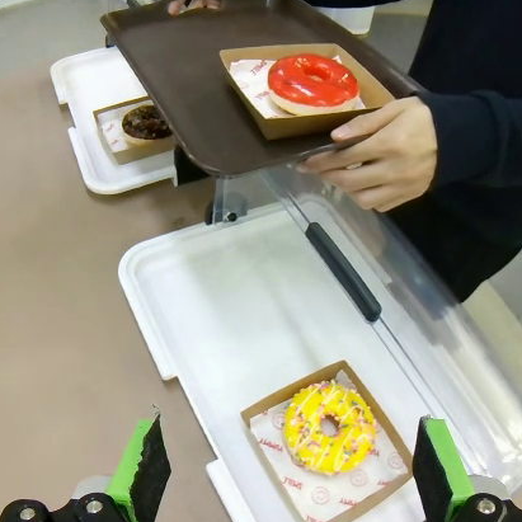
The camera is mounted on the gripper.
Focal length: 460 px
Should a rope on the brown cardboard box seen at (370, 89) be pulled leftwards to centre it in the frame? Yes.
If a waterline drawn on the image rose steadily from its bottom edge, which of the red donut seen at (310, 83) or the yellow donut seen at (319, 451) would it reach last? The red donut.
